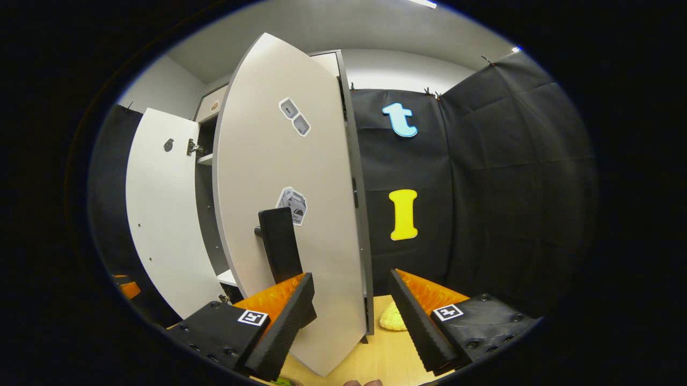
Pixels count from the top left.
Q1. Which one is more in the foreground, pixel x=210, y=166 or pixel x=353, y=99?
A1. Pixel x=210, y=166.

Q2. Range to pixel x=393, y=290?
A2. 0.120 m.

Q3. the depth at pixel x=468, y=289?
A3. 0.705 m.

Q4. Pixel x=439, y=82 — depth?
A4. 1.026 m.

Q5. Tell me the distance from the camera to pixel x=440, y=183.
A5. 0.937 m.

Q6. Pixel x=468, y=289 and pixel x=439, y=82: distance?
A6. 1.835 m.

Q7. Camera-to-pixel x=484, y=223 range?
A7. 0.684 m.

